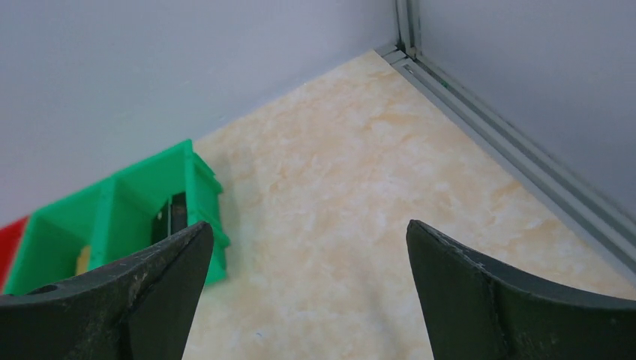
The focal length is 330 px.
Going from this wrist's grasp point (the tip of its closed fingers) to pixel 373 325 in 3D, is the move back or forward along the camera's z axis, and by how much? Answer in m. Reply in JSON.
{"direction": "forward", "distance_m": 0.149}

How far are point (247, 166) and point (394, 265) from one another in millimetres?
255

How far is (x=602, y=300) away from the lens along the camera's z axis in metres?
0.07

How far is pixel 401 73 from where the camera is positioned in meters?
0.49

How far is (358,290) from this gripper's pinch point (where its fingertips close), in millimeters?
196

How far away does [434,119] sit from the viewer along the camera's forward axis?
416 millimetres

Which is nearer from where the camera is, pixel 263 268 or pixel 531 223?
pixel 531 223

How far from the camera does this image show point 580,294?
2.84 inches

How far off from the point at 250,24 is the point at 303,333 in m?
0.41

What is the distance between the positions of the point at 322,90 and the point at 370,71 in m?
0.08

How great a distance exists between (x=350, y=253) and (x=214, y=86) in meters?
0.34

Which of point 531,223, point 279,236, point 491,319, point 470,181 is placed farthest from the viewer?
point 279,236

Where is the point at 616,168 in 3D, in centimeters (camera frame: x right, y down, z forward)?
(27.6, -1.3, 29.7)

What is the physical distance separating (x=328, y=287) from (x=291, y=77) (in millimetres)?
358

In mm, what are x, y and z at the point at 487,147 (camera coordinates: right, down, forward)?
(193, -40, 370)

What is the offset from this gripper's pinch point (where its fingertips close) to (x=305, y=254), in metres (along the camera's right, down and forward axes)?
(-0.010, 0.060, 0.212)

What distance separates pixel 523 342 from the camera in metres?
0.07

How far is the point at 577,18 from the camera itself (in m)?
0.27

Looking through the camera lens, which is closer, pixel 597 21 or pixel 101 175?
pixel 597 21

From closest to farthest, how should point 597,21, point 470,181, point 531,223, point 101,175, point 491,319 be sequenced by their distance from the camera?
1. point 491,319
2. point 597,21
3. point 531,223
4. point 470,181
5. point 101,175

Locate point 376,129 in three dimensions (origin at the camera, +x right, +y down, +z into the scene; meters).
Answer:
(0.078, -0.071, 0.436)

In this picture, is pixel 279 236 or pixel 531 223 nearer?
pixel 531 223

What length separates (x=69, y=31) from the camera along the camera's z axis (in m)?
0.40

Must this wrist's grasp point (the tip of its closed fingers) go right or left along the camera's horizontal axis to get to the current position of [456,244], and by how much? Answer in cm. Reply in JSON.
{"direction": "right", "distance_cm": 5.2}

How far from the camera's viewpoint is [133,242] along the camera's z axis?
397 mm

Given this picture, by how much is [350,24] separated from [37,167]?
1.772ft

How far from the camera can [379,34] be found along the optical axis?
54.7 cm
